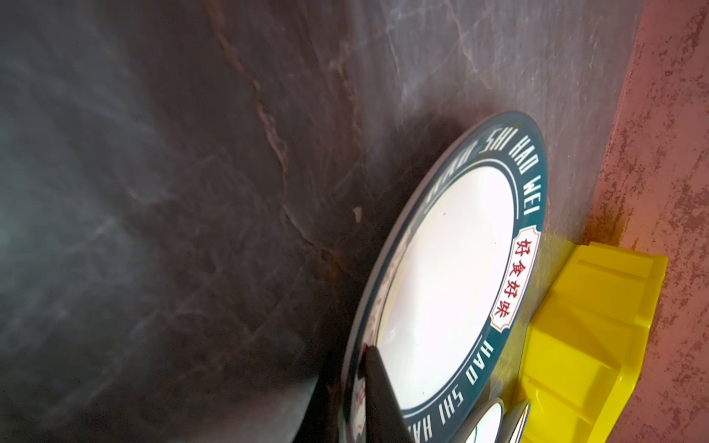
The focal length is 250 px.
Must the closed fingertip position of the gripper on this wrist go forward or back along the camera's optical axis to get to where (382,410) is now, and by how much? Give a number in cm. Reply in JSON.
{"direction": "back", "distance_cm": 2.9}

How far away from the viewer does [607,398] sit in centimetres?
26.6

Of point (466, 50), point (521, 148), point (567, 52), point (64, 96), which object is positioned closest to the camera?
point (64, 96)

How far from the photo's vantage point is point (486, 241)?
151 mm

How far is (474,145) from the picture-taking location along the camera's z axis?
0.330 feet

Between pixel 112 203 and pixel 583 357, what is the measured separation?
40.0cm

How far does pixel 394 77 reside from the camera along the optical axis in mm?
83

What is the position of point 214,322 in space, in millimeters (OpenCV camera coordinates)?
(-36, 25, 65)

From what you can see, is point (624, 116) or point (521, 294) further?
point (624, 116)

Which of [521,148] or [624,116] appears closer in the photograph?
[521,148]

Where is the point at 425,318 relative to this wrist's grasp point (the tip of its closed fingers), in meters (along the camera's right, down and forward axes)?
(0.039, -0.003, 0.035)

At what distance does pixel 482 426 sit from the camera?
0.744ft

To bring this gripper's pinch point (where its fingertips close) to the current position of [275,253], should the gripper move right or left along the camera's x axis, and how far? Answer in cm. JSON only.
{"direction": "left", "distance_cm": 2.1}

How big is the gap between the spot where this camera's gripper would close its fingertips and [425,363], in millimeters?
69

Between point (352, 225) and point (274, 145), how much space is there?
3.6cm

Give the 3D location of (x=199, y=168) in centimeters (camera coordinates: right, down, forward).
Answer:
(-3.3, -1.0, 5.5)

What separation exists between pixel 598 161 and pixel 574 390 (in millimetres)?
306

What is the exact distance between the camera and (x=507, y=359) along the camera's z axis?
0.981ft

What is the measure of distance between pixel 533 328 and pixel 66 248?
0.406 metres

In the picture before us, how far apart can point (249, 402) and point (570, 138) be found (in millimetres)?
323

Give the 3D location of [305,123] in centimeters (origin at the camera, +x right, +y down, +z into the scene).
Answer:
(-1.3, -2.4, 6.7)

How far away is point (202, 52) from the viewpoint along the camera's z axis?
0.050 metres

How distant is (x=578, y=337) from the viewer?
27.9 cm

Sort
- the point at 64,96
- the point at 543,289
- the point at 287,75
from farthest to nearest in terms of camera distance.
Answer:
the point at 543,289 > the point at 287,75 > the point at 64,96

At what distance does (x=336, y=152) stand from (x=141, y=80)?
1.80 inches

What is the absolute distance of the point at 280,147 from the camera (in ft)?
0.212

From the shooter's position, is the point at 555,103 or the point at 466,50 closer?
the point at 466,50
